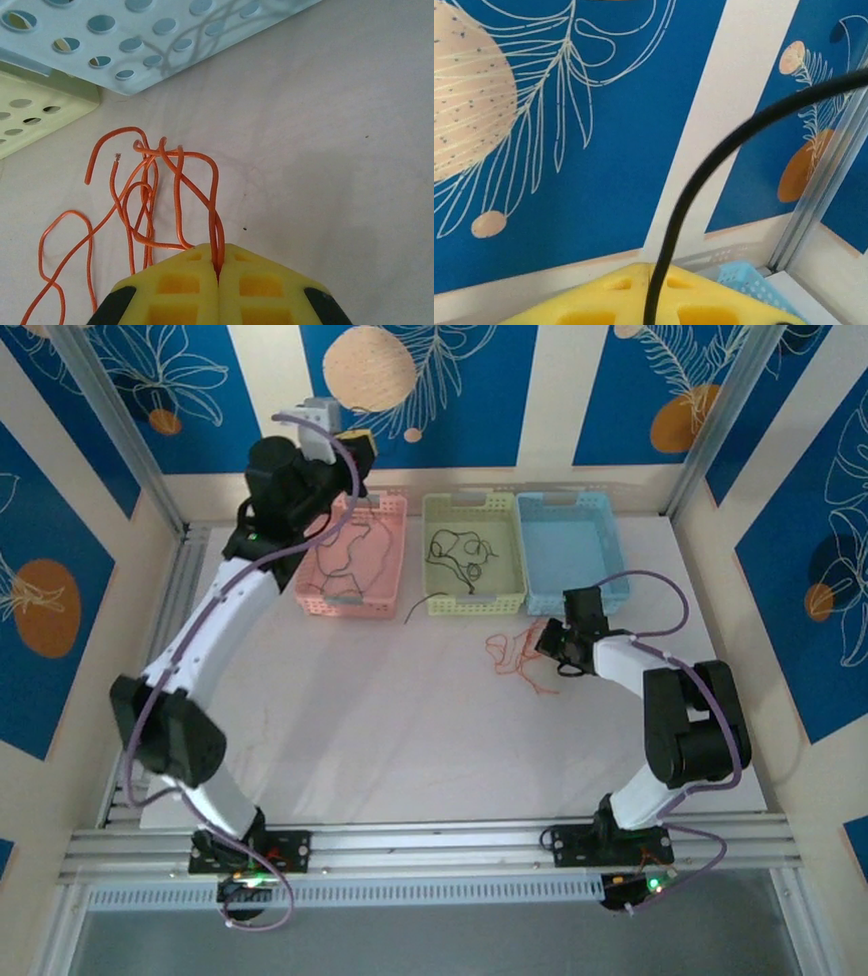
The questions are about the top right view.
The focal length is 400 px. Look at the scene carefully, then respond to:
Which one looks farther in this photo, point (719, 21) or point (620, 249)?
point (620, 249)

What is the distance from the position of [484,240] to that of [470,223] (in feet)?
0.10

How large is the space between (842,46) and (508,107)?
1.658 ft

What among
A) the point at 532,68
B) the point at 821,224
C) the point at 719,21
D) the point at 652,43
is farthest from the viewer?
the point at 821,224

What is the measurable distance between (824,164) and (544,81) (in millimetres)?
593

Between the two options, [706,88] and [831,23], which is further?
[831,23]

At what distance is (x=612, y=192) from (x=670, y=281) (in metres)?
0.41

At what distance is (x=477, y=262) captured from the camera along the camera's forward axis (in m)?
0.43

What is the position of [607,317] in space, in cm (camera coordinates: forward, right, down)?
(7.4, -0.8, 2.8)

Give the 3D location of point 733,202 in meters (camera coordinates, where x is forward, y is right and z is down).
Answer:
(0.663, 0.137, 0.065)

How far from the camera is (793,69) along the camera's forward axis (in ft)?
1.84

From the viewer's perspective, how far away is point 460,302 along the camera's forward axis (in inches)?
17.81

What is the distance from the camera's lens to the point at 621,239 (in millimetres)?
551

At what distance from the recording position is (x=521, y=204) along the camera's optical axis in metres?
0.42

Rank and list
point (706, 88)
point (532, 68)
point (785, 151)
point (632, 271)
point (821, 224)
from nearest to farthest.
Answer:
1. point (632, 271)
2. point (532, 68)
3. point (706, 88)
4. point (785, 151)
5. point (821, 224)

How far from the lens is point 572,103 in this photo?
39.1cm

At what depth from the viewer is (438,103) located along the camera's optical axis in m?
0.32

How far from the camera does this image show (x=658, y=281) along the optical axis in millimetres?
81

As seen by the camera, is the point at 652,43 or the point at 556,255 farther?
the point at 556,255

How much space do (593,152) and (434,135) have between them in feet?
0.53

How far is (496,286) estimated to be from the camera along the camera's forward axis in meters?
0.47

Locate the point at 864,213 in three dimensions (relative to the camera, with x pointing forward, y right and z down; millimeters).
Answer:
(738, 393, 93)
